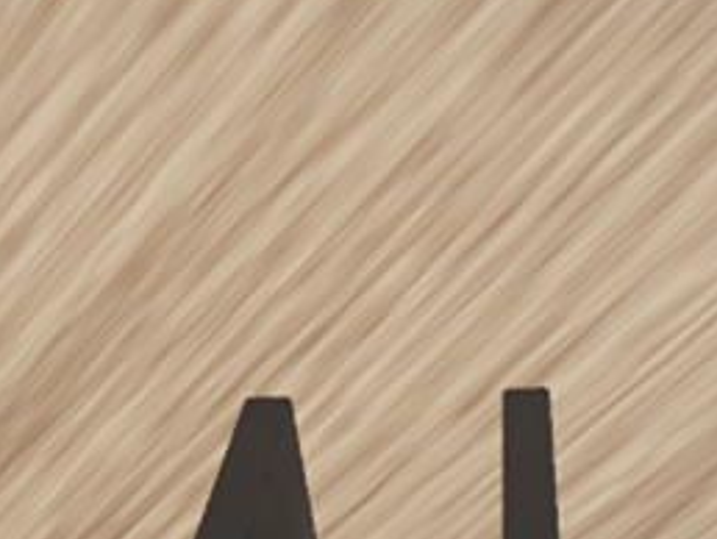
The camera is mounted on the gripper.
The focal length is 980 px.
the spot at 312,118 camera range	39.3 centimetres
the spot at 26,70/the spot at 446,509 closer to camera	the spot at 26,70
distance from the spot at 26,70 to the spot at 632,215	24.4 centimetres
